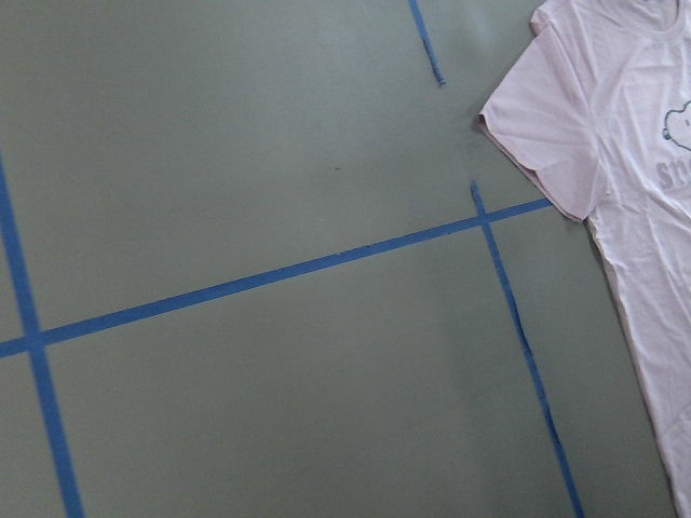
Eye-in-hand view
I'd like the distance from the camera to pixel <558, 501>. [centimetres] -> About 48.4cm from the camera.
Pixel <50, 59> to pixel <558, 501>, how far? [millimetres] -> Straight line: 588mm.
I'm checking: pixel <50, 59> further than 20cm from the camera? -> yes
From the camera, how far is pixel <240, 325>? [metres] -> Its depth is about 0.398m.
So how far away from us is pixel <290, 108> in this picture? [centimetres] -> The camera is 45.3cm from pixel <290, 108>.
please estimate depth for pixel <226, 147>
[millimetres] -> Approximately 422mm.
